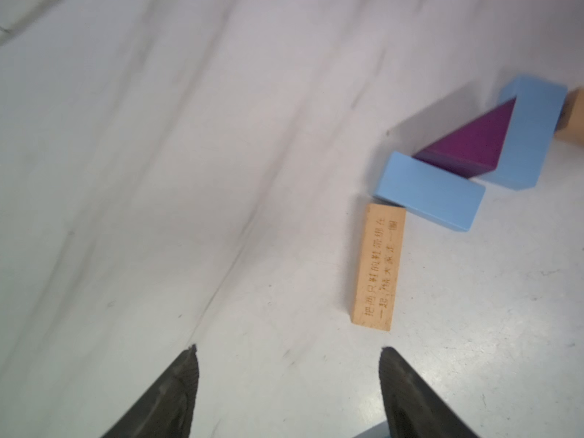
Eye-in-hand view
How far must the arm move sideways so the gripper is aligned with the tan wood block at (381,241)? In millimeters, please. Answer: right by 63 mm
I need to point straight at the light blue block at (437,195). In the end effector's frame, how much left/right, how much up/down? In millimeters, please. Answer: right by 95 mm, up by 33 mm
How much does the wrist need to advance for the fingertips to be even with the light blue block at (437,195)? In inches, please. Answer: 2.9 in
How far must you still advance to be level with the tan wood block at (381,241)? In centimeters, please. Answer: 6.6 cm
